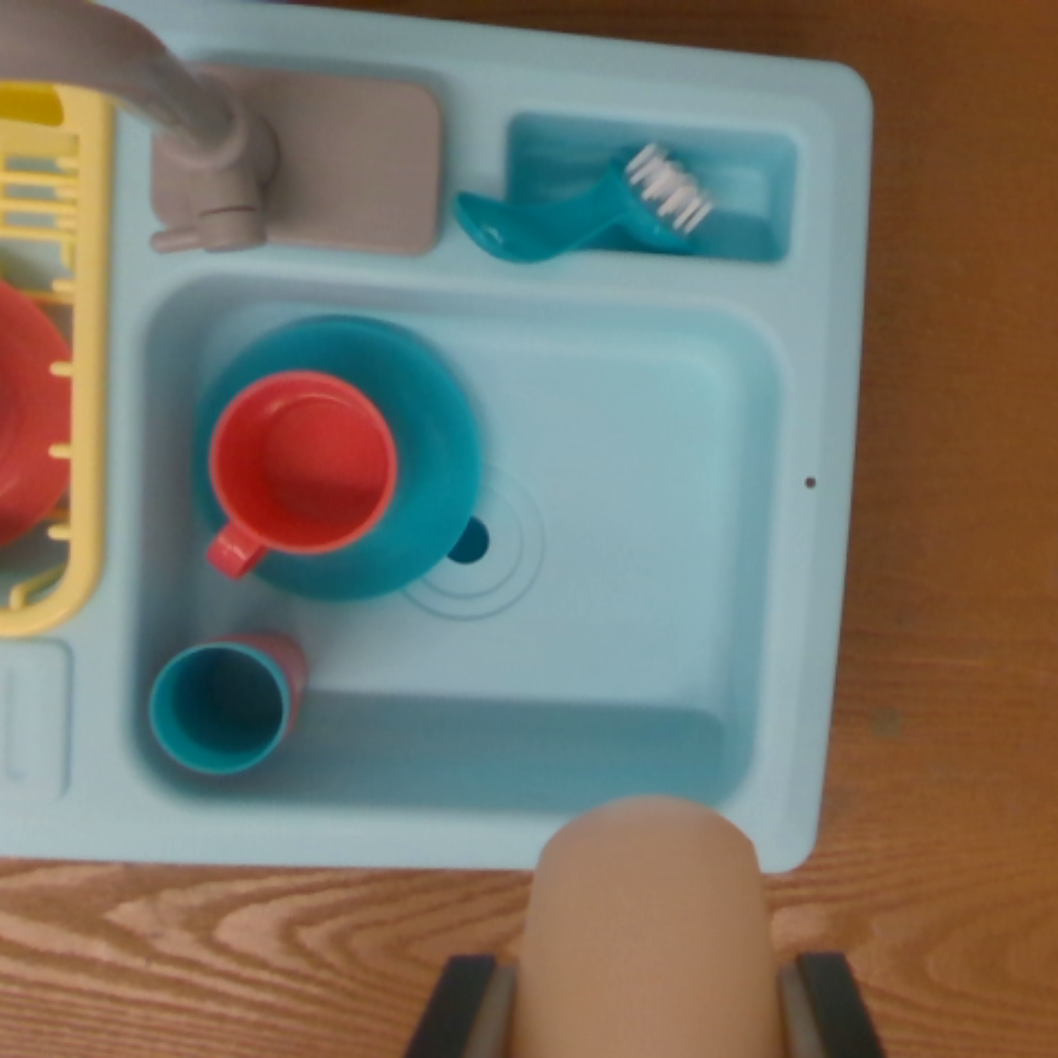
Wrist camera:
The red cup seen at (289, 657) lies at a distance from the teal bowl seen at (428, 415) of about four inches.
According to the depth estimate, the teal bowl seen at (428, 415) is nineteen inches from the camera.
